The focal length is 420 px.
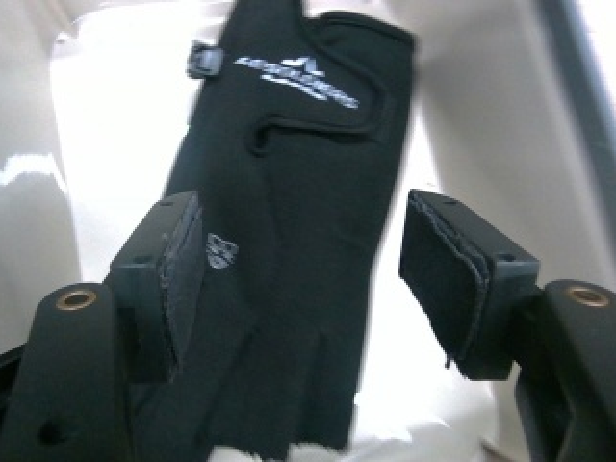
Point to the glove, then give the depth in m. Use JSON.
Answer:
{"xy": [291, 193], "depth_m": 0.196}

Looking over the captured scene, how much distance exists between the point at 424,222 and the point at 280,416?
0.403 feet

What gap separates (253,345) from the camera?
0.605 ft

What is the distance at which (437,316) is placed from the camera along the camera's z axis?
9.1cm

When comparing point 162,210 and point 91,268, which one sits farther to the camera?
point 91,268

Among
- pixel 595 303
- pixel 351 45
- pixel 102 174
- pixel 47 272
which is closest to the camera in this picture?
pixel 595 303

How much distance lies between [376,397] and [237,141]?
135 mm

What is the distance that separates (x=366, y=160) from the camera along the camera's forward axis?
204 mm

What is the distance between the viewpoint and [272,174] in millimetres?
196

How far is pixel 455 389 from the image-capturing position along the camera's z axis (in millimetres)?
204

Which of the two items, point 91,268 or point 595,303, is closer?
point 595,303

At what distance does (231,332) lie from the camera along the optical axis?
184mm

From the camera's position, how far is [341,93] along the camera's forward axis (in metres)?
0.206

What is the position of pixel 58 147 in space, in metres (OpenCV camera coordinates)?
(-0.115, -0.039, 0.184)

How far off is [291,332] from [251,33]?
14.6 centimetres

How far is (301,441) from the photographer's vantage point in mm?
183

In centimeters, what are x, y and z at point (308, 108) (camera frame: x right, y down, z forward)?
(0.0, -5.9, 20.2)

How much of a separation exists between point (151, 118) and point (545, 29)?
0.164m
